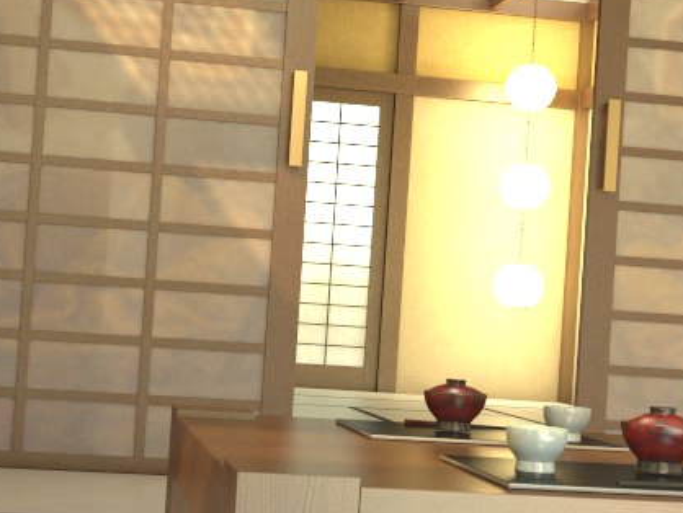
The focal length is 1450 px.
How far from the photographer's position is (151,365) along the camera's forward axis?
4499 millimetres

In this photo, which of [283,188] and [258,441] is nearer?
[258,441]

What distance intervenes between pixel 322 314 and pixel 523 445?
902cm

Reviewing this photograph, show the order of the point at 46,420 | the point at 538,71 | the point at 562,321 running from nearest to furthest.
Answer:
the point at 46,420
the point at 538,71
the point at 562,321

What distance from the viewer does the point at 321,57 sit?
10758 millimetres

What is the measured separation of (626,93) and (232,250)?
4.60 feet

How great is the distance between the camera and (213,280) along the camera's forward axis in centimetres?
454

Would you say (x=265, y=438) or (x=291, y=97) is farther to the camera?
(x=291, y=97)

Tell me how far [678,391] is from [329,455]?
10.5 ft

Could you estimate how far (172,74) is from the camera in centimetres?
454

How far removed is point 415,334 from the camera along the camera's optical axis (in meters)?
10.8

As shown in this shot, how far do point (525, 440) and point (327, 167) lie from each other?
9.10 metres

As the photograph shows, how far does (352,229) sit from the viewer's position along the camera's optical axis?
35.4 ft

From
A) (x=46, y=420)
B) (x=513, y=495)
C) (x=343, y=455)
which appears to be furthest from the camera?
(x=46, y=420)

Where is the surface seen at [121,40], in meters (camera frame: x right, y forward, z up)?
(-0.69, 4.52, 0.67)

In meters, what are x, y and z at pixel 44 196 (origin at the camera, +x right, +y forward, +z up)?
(-0.92, 4.46, 0.18)

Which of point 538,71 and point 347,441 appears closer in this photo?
point 347,441

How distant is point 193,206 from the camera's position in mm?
4540

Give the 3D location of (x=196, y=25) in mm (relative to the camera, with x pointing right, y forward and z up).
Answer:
(-455, 4561, 726)

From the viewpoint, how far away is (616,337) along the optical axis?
478 centimetres

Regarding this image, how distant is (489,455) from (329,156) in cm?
883

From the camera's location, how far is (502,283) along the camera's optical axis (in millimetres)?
10310

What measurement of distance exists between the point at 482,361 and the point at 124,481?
691cm
